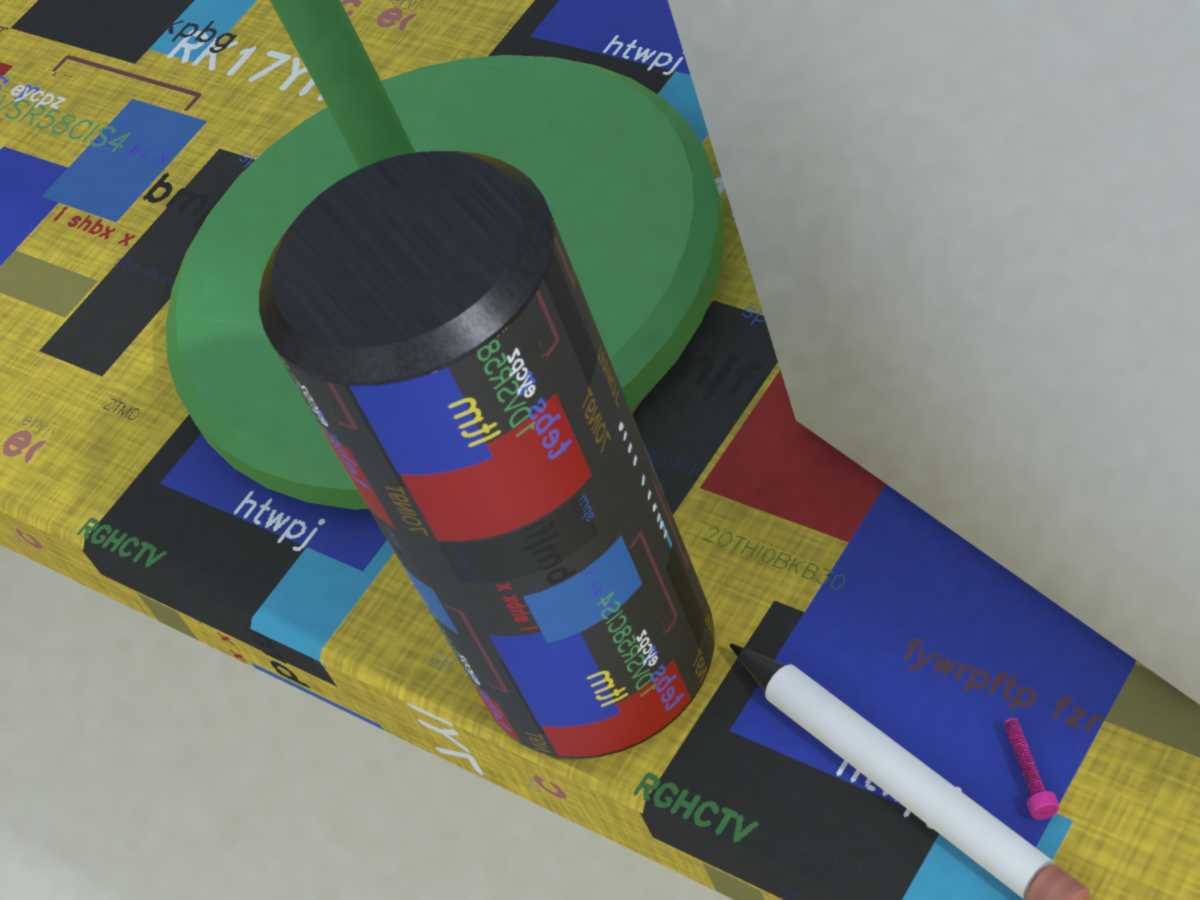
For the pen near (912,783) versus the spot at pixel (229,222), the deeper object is the spot at pixel (229,222).
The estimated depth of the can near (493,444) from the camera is thirty-five centimetres.
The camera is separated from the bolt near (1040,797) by forty centimetres.
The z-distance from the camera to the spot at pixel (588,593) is thirty-nine centimetres.
